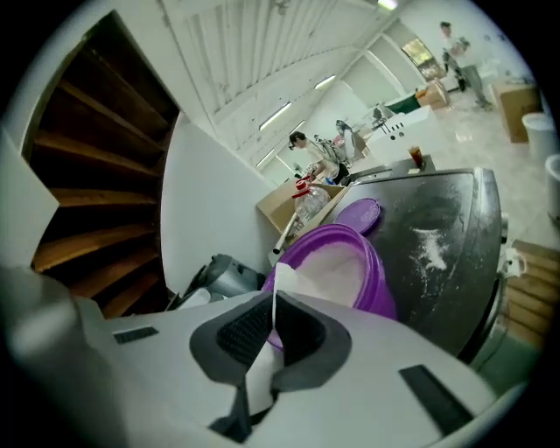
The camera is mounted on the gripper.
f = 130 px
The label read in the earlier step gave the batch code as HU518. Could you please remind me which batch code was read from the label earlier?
HU518
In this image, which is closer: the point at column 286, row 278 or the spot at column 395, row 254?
point at column 286, row 278
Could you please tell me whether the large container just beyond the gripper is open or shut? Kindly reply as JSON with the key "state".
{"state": "open"}
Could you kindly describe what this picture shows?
A wide-angle view from a gripper shows a purple bucket of white powder beside a dark tabletop with some powder spilled on it, in a bright workshop-like room with people in the background.
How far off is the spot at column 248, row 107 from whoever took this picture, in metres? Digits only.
2.05
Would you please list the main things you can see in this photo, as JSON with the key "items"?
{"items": ["gripper", "purple bucket", "white powder", "purple lid", "dark tabletop", "clear bottle with a red top", "cardboard boxes", "wooden steps or slats", "people", "ceiling lights"]}
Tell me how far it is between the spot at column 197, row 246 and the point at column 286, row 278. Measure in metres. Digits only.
1.46
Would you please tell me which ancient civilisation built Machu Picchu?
The Inca
